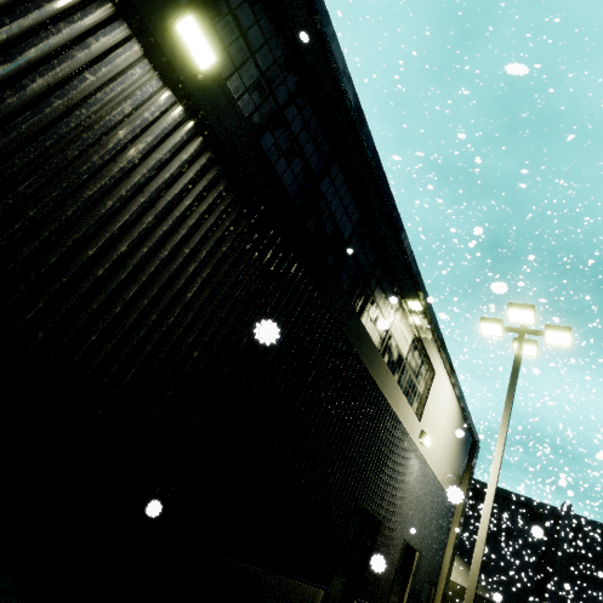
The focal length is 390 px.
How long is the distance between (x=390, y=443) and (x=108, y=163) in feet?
25.3

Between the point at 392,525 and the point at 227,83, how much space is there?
9.55 meters

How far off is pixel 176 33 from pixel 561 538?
52.0 metres

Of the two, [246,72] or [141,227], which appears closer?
[141,227]

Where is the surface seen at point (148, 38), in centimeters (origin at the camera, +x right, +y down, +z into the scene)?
(-137, -238, 346)

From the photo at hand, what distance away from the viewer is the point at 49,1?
9.38 ft

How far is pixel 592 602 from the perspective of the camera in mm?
36859

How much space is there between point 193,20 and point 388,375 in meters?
6.91

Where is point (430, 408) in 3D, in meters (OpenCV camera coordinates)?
(3.52, 2.89, 10.57)

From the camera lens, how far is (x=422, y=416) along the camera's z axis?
1017 cm

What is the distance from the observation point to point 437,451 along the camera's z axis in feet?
37.5

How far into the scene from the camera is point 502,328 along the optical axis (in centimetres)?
1184

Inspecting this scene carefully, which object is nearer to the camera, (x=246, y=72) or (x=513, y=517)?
(x=246, y=72)

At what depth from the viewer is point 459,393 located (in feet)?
40.5

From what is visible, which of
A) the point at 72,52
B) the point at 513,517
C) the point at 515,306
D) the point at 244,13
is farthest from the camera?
the point at 513,517

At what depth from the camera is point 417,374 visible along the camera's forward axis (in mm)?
10014

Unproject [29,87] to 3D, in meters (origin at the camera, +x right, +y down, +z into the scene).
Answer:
(-1.97, -1.55, 2.83)

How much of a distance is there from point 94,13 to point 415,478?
35.7 ft

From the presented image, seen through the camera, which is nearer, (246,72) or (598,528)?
(246,72)

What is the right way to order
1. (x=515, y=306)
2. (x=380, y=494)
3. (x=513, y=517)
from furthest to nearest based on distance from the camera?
(x=513, y=517)
(x=515, y=306)
(x=380, y=494)

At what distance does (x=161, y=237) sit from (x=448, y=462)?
12.1m

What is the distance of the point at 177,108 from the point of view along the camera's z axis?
376 cm

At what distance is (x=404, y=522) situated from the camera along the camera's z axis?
9791mm
